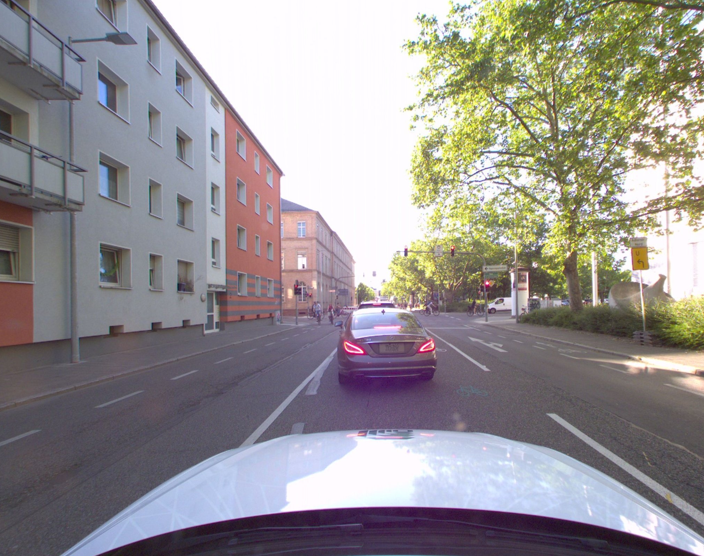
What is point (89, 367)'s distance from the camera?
9.04 meters

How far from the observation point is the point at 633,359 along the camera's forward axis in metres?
8.38

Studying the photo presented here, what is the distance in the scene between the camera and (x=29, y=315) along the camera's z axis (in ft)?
28.8

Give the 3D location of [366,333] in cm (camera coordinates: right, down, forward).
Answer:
(26, 94, 572)

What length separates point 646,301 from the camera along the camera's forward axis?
1228 centimetres

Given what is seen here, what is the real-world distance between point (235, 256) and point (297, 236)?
26.1 meters

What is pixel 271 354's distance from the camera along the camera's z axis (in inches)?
433

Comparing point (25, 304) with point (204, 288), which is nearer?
point (25, 304)

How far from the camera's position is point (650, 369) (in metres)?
7.02

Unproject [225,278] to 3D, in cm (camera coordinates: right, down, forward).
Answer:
(-673, 6, 1896)

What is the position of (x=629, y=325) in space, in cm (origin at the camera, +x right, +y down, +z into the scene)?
(1004, 167, 1140)

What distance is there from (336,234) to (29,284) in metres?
51.8

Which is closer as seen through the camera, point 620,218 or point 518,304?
point 620,218

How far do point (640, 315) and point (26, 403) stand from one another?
16.2 metres

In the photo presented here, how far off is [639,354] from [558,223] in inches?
370

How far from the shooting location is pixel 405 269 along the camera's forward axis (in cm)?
7024

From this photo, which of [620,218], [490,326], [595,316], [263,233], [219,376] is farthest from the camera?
[263,233]

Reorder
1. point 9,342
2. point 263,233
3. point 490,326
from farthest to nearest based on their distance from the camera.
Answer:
point 263,233 > point 490,326 > point 9,342

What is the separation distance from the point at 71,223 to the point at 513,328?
61.3ft

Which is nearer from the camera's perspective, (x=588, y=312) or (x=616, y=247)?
(x=588, y=312)

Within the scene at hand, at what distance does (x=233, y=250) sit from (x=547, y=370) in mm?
17274

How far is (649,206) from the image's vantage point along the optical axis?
43.2ft

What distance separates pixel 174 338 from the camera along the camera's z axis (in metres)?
14.5
